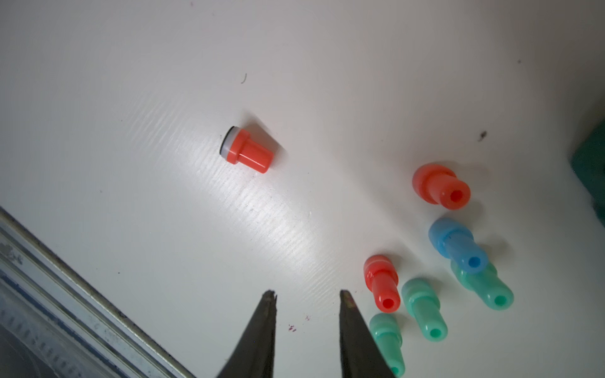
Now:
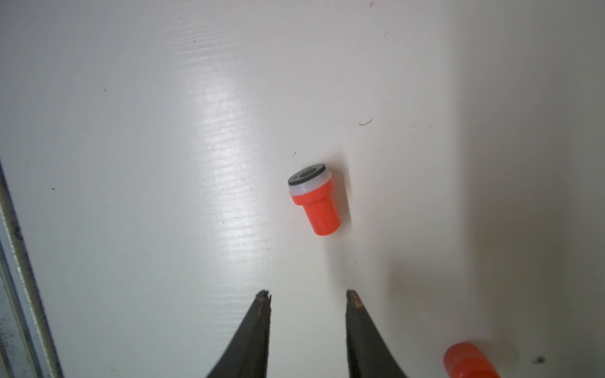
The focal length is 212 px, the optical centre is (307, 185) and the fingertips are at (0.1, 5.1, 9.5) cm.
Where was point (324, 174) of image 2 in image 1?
[233, 130]
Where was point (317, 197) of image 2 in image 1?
[239, 147]
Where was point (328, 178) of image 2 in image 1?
[239, 131]
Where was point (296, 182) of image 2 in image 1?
[221, 148]
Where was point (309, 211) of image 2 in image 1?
[244, 160]
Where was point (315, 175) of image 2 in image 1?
[227, 134]
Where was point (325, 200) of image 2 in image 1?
[246, 145]
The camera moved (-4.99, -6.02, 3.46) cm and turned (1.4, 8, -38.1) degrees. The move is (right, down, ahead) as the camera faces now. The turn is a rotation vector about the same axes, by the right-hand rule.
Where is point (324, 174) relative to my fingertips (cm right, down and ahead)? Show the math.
Match in image 1: (233, 130)
Lens distortion: small
With the camera's turn undone = (233, 130) rotated by (-1.4, -8, 38.1) degrees = (252, 88)
Disparity in y = 88 - 174 = -86 px
Pixels from centre = 88 - 185 = -97 px
Depth = (focal length * move down - pixels from centre * move ahead) / disparity = (212 * (-6.02) - (-97) * 3.46) / (-86) = (-1276.24 - (-335.62)) / (-86) = -940.62 / (-86) = 10.9 cm
Right of the camera = (x - centre x) * depth / focal length = (324 - 307) * 10.9 / 212 = 0.9 cm
Down from the camera = (y - centre y) * depth / focal length = (174 - 185) * 10.9 / 212 = -0.6 cm
Offset = (right, down, depth) - fingertips = (0.9, -0.6, 10.9) - (0.1, 5.1, 9.5) = (0.8, -5.7, 1.4) cm
If I closed now, would that point be between the fingertips? no
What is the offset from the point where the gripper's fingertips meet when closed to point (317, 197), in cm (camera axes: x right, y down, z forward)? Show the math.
Match in image 1: (239, 147)
Lens distortion: small
With the camera's turn undone = (239, 147) rotated by (-1.4, -8, 38.1) degrees = (246, 106)
Disparity in y = 106 - 197 = -91 px
Pixels from centre = 106 - 185 = -79 px
Depth = (focal length * move down - pixels from centre * move ahead) / disparity = (212 * (-6.02) - (-79) * 3.46) / (-91) = (-1276.24 - (-273.34)) / (-91) = -1002.9 / (-91) = 11.0 cm
Right of the camera = (x - centre x) * depth / focal length = (317 - 307) * 11.0 / 212 = 0.5 cm
Down from the camera = (y - centre y) * depth / focal length = (197 - 185) * 11.0 / 212 = 0.6 cm
Offset = (right, down, depth) - fingertips = (0.5, 0.6, 11.0) - (0.1, 5.1, 9.5) = (0.4, -4.5, 1.5) cm
If I closed now, would that point be between the fingertips? no
